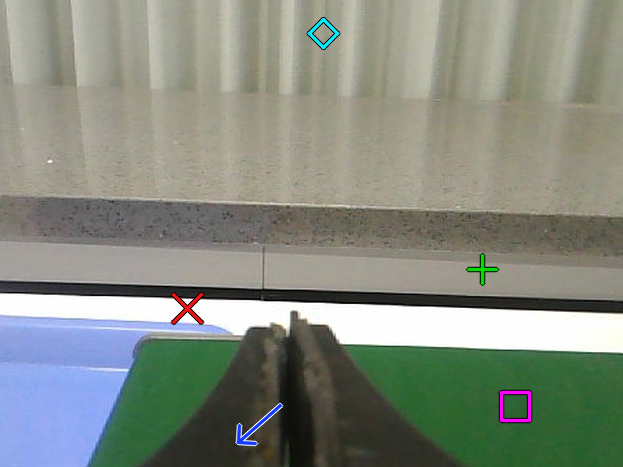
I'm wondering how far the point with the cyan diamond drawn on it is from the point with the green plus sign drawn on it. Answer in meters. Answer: 0.623
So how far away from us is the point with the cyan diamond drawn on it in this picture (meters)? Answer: 1.078
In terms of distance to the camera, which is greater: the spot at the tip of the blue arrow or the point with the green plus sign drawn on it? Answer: point with the green plus sign drawn on it
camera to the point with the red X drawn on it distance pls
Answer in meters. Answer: 0.580
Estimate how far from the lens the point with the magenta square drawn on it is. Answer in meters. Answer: 0.350
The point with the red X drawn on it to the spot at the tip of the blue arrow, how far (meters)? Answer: 0.518
